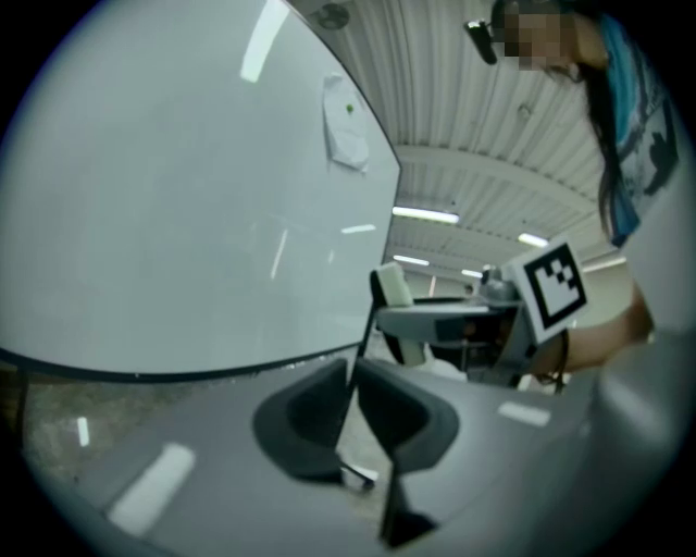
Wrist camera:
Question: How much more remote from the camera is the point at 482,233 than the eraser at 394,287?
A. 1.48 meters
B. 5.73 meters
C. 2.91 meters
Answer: C.

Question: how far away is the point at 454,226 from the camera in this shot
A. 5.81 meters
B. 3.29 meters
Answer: B.

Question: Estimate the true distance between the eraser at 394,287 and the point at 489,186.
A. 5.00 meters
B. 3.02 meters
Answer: B.

